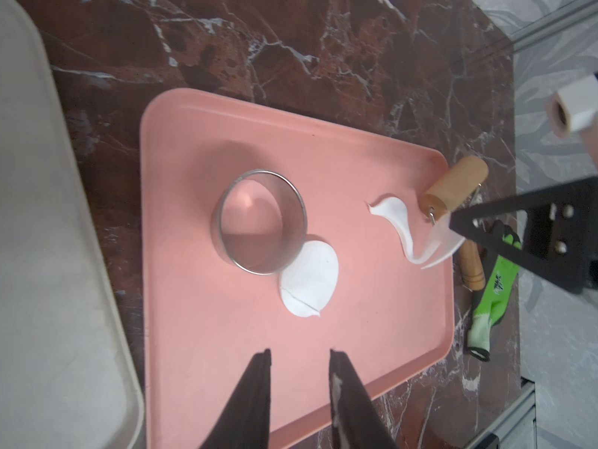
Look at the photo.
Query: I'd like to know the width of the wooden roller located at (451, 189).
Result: That'd be about 0.038 m.
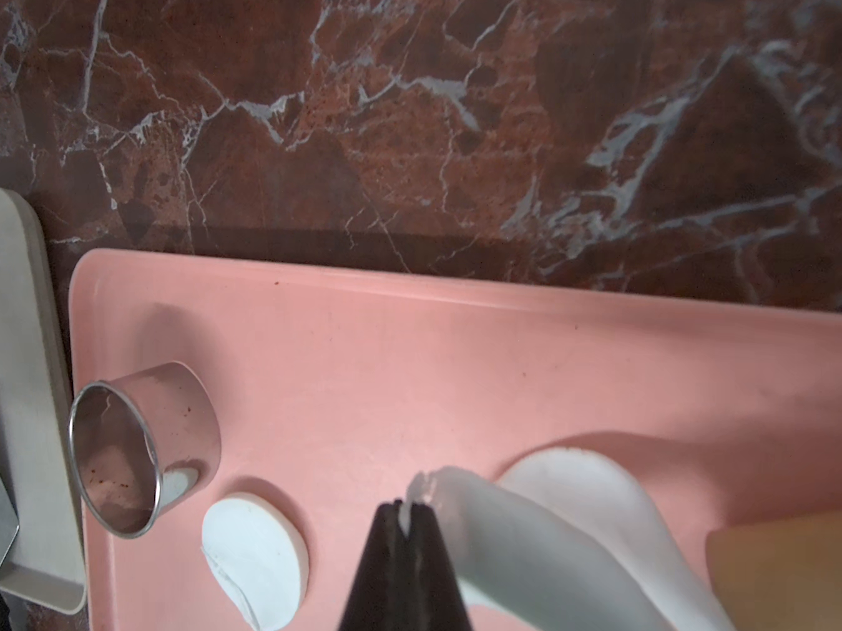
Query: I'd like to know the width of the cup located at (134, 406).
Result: That'd be about 0.078 m.
